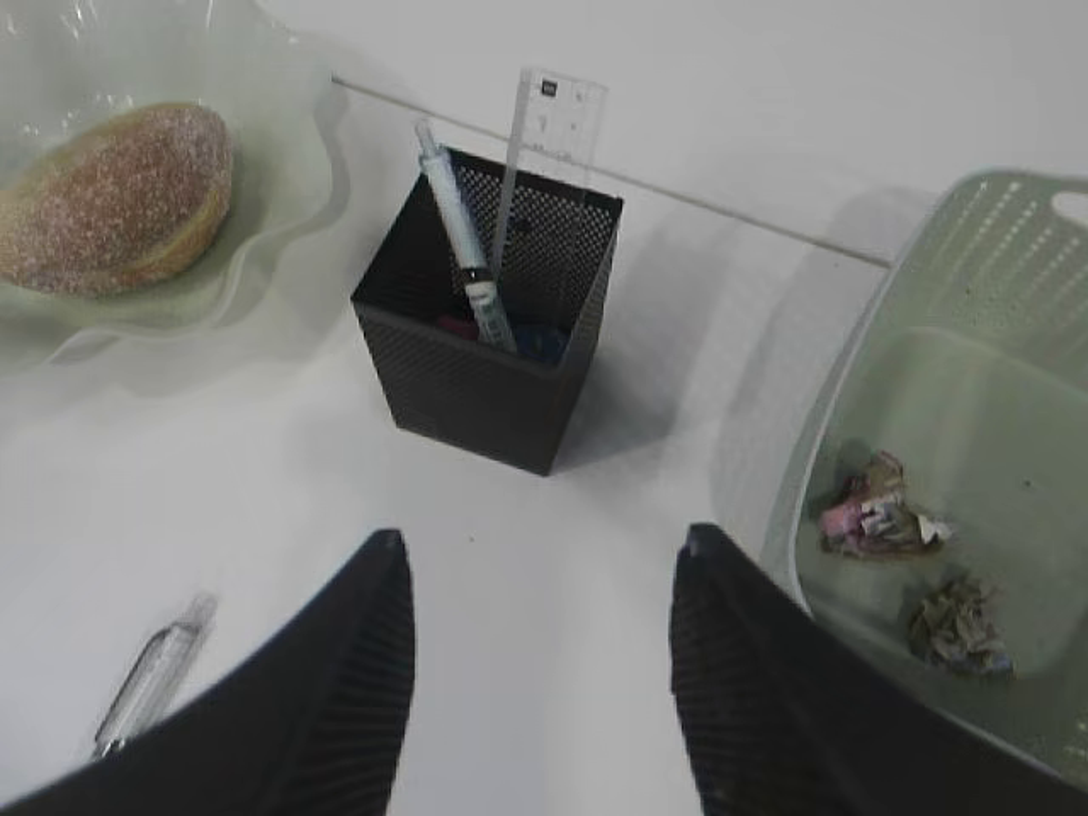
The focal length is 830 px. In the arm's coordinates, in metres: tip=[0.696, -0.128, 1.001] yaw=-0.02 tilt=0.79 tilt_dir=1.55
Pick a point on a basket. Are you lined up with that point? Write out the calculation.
Basket: pixel (478, 398)
Where the gripper would land if lowered straight down: (528, 638)
Error right in the image ≈ -0.018 m
Error up in the image ≈ 0.080 m
Image right, in the arm's axes = (cos(yaw), sin(yaw)) = (cos(-0.02), sin(-0.02)) = (1.000, -0.020)
Image up, in the arm's axes = (-sin(yaw), cos(yaw)) = (0.020, 1.000)
Move = error right * image right + error up * image up = -0.018 * (1.000, -0.020) + 0.080 * (0.020, 1.000) = (-0.016, 0.080) m
New position = tip + move = (0.696, -0.128) + (-0.016, 0.080) = (0.680, -0.048) m
Length of the move = sqrt((-0.016)^2 + 0.080^2) = 0.082 m
Lined up (within 0.02 m)? 0.082 >= 0.02, so no
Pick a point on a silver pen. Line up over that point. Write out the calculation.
Silver pen: pixel (157, 672)
Where the gripper would land if lowered straight down: (528, 638)
Error right in the image ≈ -0.137 m
Error up in the image ≈ -0.010 m
Image right, in the arm's axes = (cos(yaw), sin(yaw)) = (cos(-0.02), sin(-0.02)) = (1.000, -0.020)
Image up, in the arm's axes = (-sin(yaw), cos(yaw)) = (0.020, 1.000)
Move = error right * image right + error up * image up = -0.137 * (1.000, -0.020) + (-0.010) * (0.020, 1.000) = (-0.137, -0.007) m
New position = tip + move = (0.696, -0.128) + (-0.137, -0.007) = (0.559, -0.135) m
Length of the move = sqrt((-0.137)^2 + (-0.007)^2) = 0.137 m
Lined up already (within 0.02 m)? 0.137 >= 0.02, so no
